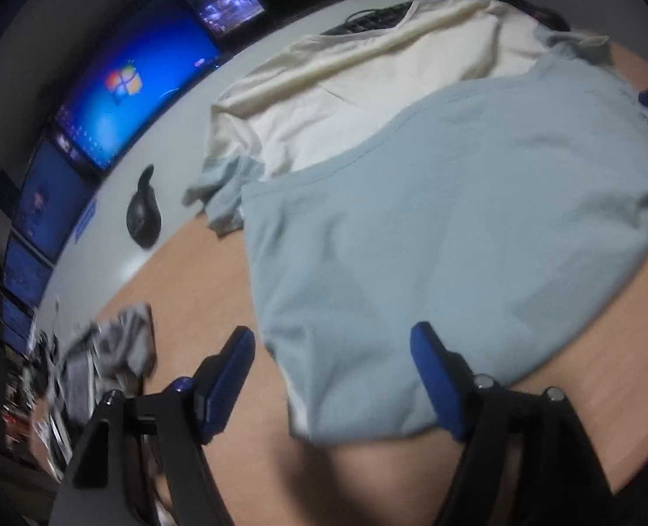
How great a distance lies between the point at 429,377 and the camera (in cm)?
8.4

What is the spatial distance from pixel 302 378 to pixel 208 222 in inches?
6.83

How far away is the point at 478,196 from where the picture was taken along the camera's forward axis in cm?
12.6

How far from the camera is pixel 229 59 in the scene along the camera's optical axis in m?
0.43

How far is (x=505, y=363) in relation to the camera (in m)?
0.09

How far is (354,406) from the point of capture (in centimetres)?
10.5

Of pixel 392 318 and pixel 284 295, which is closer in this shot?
pixel 392 318

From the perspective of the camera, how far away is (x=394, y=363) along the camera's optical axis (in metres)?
0.11

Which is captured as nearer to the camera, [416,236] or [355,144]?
[416,236]

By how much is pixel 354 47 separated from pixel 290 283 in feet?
0.91

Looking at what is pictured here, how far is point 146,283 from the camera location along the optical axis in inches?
10.90

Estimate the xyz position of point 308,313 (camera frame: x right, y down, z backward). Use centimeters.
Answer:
(-0.8, 2.6, -14.0)

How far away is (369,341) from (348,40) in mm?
329

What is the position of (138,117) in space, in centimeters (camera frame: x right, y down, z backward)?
(-47.4, -36.4, -48.7)

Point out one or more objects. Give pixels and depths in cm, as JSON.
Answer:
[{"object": "blue monitor screen", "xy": [132, 101], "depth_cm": 45.0}, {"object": "shirt", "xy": [442, 218], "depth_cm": 13.1}, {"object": "table", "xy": [191, 280], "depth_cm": 22.6}]

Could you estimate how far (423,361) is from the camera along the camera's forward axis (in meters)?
0.09

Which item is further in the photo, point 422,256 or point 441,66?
point 441,66

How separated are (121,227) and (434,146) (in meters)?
0.48
